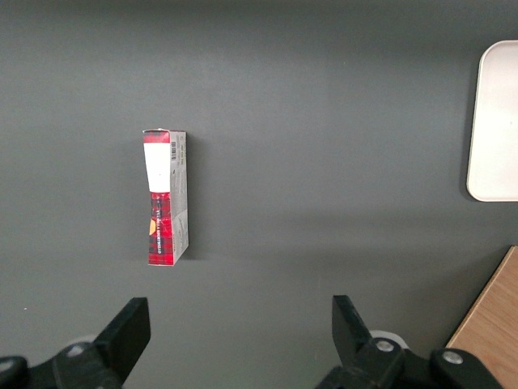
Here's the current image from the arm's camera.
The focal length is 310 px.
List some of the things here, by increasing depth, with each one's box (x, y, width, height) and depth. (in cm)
red and white box: [143, 129, 46, 137]; 43.5 cm
white tray: [467, 41, 51, 161]; 53.6 cm

